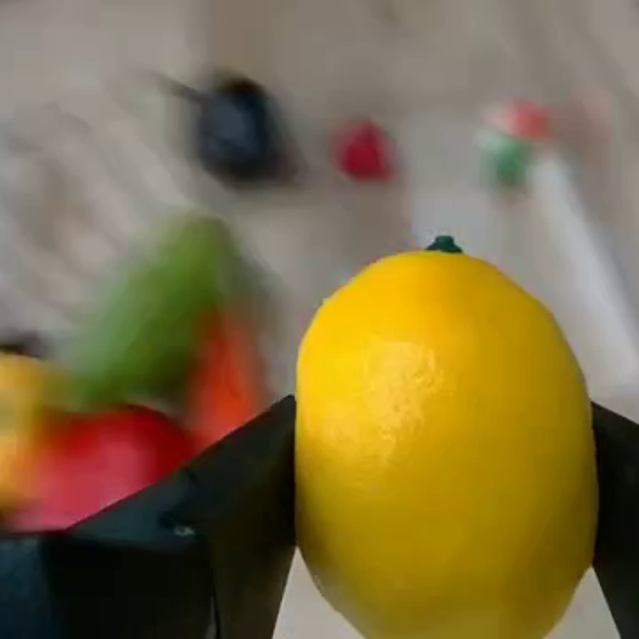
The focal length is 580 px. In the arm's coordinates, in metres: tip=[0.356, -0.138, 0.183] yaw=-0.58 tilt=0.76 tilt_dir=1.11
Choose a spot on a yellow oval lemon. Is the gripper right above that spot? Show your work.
Yellow oval lemon: pixel (444, 442)
Going straight down, the gripper lands at: (441, 426)
Gap right in the picture ≈ 0.002 m
Gap up in the picture ≈ -0.010 m
Picture right, in the arm's axes = (cos(yaw), sin(yaw)) = (cos(-0.58), sin(-0.58)) = (0.836, -0.548)
Picture up, in the arm's axes = (-sin(yaw), cos(yaw)) = (0.548, 0.836)
Move = gap right × picture right + gap up × picture up = 0.002 × (0.836, -0.548) + (-0.010) × (0.548, 0.836) = (-0.004, -0.009) m
New position = tip + move = (0.356, -0.138) + (-0.004, -0.009) = (0.352, -0.147) m
Distance to move = √((-0.004)² + (-0.009)²) = 0.010 m
Lined up (within 0.02 m)? 0.010 < 0.02, so yes
